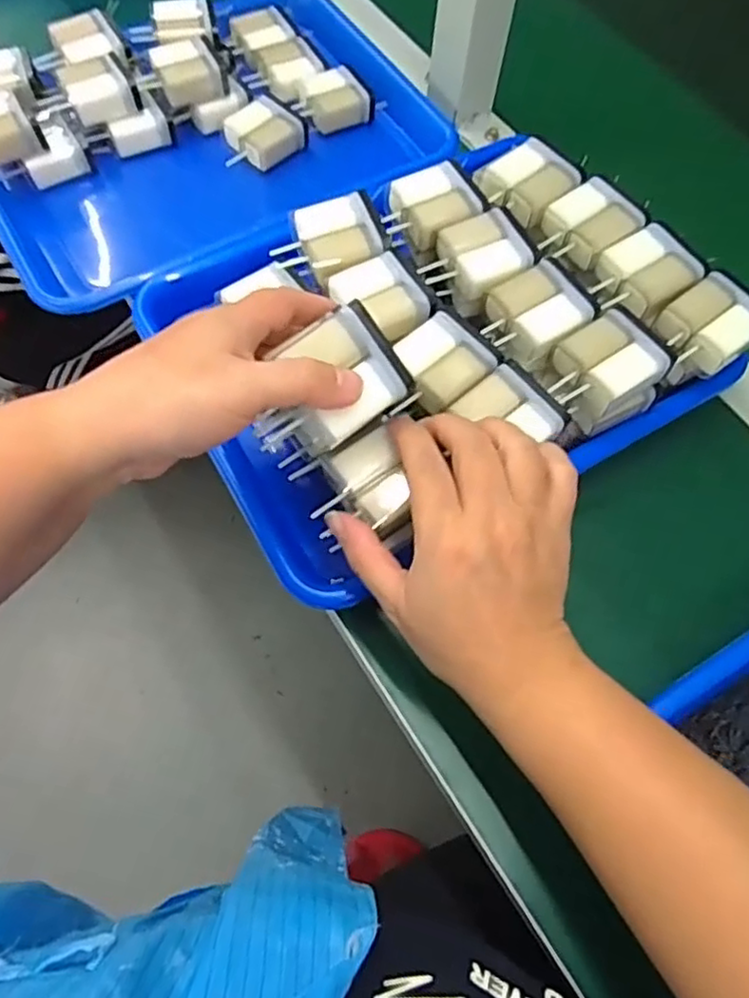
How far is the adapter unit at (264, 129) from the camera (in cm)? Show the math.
Endpoints: (223, 133), (306, 133)
Real size ≈ 6.4 cm
Size in the image = 306 − 223 = 83 px
Focal length ≈ 650 px
Distance from the camera = focal length × real size / size in the image = 650 × 6.4 / 83 = 50.1 cm
